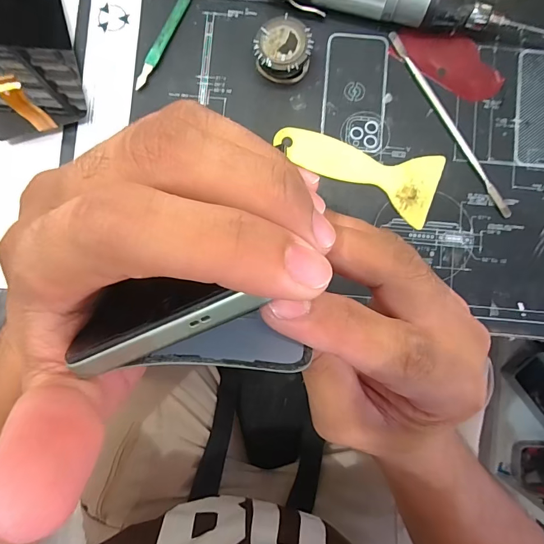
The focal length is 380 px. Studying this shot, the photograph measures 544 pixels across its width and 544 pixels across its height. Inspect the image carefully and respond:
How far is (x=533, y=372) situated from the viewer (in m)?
0.966

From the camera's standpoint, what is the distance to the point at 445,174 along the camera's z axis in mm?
284

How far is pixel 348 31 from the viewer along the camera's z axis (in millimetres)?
291

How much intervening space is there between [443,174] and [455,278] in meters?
0.077

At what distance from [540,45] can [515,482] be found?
1070mm

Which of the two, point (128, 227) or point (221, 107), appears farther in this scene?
point (221, 107)

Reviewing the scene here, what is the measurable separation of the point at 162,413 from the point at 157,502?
0.095 metres

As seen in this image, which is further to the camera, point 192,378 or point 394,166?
point 192,378

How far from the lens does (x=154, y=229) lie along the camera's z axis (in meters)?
0.080

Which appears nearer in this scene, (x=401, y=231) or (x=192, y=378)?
(x=401, y=231)

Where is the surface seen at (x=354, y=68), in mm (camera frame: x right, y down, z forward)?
(62, -154, 290)

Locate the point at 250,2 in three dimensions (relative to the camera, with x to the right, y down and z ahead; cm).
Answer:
(-1.6, -20.5, 29.3)

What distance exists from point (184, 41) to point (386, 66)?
0.506 ft

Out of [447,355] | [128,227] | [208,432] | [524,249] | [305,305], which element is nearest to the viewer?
[128,227]

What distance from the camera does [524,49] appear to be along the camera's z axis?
0.287m

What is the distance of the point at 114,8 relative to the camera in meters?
0.291

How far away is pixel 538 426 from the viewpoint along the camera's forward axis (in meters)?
1.017

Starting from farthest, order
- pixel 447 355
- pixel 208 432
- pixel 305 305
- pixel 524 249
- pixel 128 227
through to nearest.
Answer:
pixel 208 432 > pixel 524 249 > pixel 447 355 > pixel 305 305 > pixel 128 227

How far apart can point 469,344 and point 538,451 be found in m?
1.152

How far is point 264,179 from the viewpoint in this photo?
0.313 ft

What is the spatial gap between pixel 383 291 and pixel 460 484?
6.32 inches

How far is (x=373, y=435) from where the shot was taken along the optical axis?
0.163 metres

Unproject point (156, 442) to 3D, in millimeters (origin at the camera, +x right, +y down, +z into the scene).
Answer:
(-136, 201, 453)
